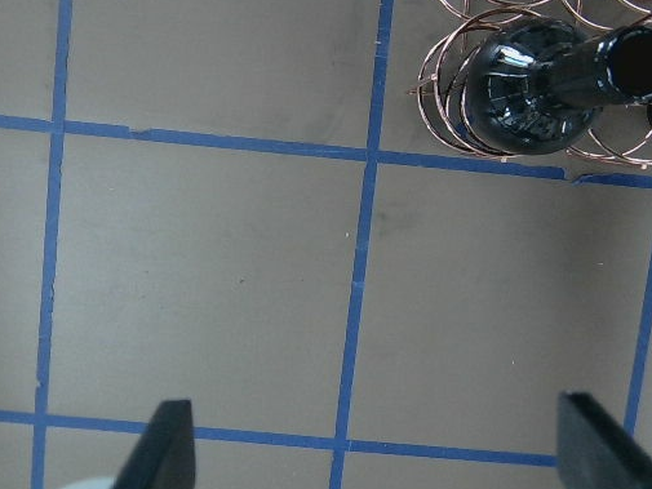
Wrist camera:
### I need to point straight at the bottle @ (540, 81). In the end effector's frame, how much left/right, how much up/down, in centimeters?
8.7 cm to the right; 9.7 cm up

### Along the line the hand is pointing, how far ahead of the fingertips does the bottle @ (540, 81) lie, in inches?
~5.0 in

